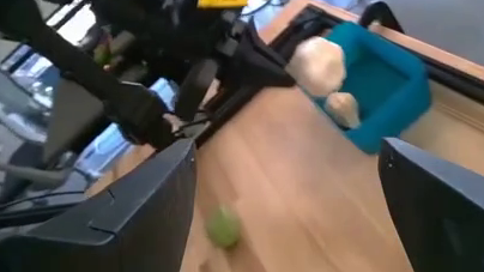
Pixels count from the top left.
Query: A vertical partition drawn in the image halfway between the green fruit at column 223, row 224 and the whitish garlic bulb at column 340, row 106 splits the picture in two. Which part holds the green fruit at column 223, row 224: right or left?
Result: Left
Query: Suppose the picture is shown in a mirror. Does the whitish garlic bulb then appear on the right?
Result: No
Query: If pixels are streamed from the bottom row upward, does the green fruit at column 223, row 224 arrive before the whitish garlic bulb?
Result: Yes
